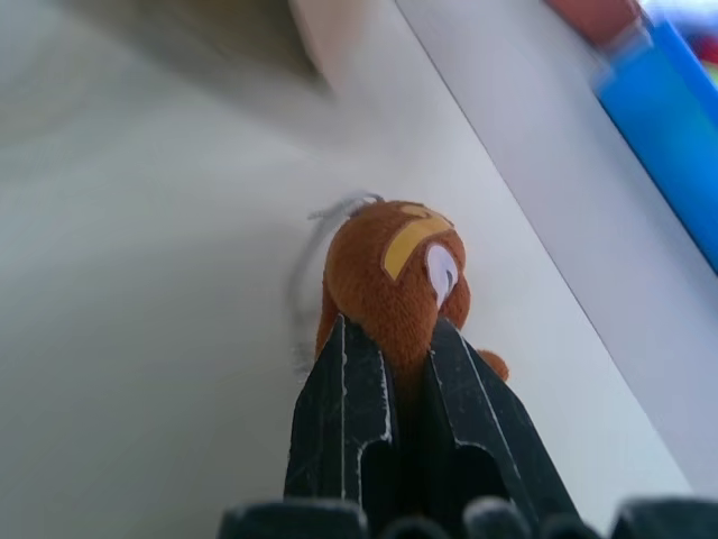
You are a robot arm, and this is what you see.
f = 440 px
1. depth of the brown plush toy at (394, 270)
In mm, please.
About 75 millimeters
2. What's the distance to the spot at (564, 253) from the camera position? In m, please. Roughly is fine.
About 0.24 meters
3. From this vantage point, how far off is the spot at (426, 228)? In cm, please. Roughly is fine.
About 8 centimeters
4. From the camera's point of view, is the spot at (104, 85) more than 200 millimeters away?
No
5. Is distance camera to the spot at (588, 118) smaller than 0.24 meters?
No
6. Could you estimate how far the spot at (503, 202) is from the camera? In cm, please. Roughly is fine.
About 22 centimeters
